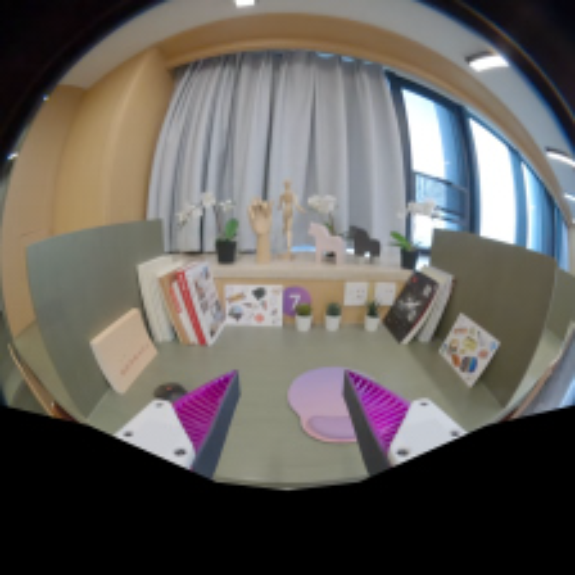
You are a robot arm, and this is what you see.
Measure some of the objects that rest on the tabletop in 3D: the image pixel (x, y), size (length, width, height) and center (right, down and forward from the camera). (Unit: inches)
- purple mouse pad: [317, 399]; [9.1, 5.5, 0.8]; [2.8, 9.9, 18.0] in

